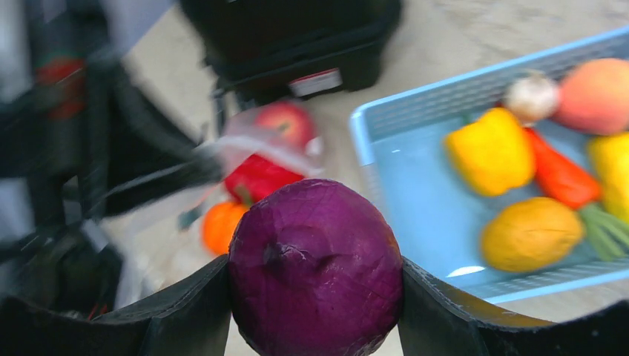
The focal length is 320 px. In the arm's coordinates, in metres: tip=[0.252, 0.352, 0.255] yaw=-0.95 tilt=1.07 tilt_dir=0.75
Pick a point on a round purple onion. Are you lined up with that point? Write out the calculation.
Round purple onion: pixel (314, 271)
Spot straight below the gripper: (315, 261)
Error right in the image: about 0.011 m
Error up in the image: about -0.007 m
Image right, in the arm's axes = (cos(yaw), sin(yaw)) = (cos(-0.95), sin(-0.95)) = (0.582, -0.813)
Image up, in the arm's axes = (-sin(yaw), cos(yaw)) = (0.813, 0.582)
Move = error right * image right + error up * image up = 0.011 * (0.582, -0.813) + (-0.007) * (0.813, 0.582) = (0.001, -0.013) m
New position = tip + move = (0.252, 0.352) + (0.001, -0.013) = (0.253, 0.339) m
Length of the move = sqrt(0.001^2 + (-0.013)^2) = 0.013 m
Lined up (within 0.02 m)? 0.013 < 0.02, so yes
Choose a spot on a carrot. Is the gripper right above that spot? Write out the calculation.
Carrot: pixel (560, 174)
Spot straight below the gripper: (315, 261)
Error right in the image: about 0.201 m
Error up in the image: about 0.091 m
Image right, in the arm's axes = (cos(yaw), sin(yaw)) = (cos(-0.95), sin(-0.95)) = (0.582, -0.813)
Image up, in the arm's axes = (-sin(yaw), cos(yaw)) = (0.813, 0.582)
Move = error right * image right + error up * image up = 0.201 * (0.582, -0.813) + 0.091 * (0.813, 0.582) = (0.191, -0.110) m
New position = tip + move = (0.252, 0.352) + (0.191, -0.110) = (0.443, 0.242) m
Length of the move = sqrt(0.191^2 + (-0.110)^2) = 0.220 m
Lined up (within 0.02 m)? 0.220 >= 0.02, so no
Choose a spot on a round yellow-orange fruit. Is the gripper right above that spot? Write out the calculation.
Round yellow-orange fruit: pixel (530, 233)
Spot straight below the gripper: (315, 261)
Error right in the image: about 0.157 m
Error up in the image: about 0.033 m
Image right, in the arm's axes = (cos(yaw), sin(yaw)) = (cos(-0.95), sin(-0.95)) = (0.582, -0.813)
Image up, in the arm's axes = (-sin(yaw), cos(yaw)) = (0.813, 0.582)
Move = error right * image right + error up * image up = 0.157 * (0.582, -0.813) + 0.033 * (0.813, 0.582) = (0.118, -0.108) m
New position = tip + move = (0.252, 0.352) + (0.118, -0.108) = (0.370, 0.244) m
Length of the move = sqrt(0.118^2 + (-0.108)^2) = 0.160 m
Lined up (within 0.02 m)? 0.160 >= 0.02, so no
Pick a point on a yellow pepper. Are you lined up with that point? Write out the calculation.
Yellow pepper: pixel (489, 152)
Spot straight below the gripper: (315, 261)
Error right in the image: about 0.134 m
Error up in the image: about 0.111 m
Image right, in the arm's axes = (cos(yaw), sin(yaw)) = (cos(-0.95), sin(-0.95)) = (0.582, -0.813)
Image up, in the arm's axes = (-sin(yaw), cos(yaw)) = (0.813, 0.582)
Move = error right * image right + error up * image up = 0.134 * (0.582, -0.813) + 0.111 * (0.813, 0.582) = (0.168, -0.044) m
New position = tip + move = (0.252, 0.352) + (0.168, -0.044) = (0.420, 0.308) m
Length of the move = sqrt(0.168^2 + (-0.044)^2) = 0.174 m
Lined up (within 0.02 m)? 0.174 >= 0.02, so no
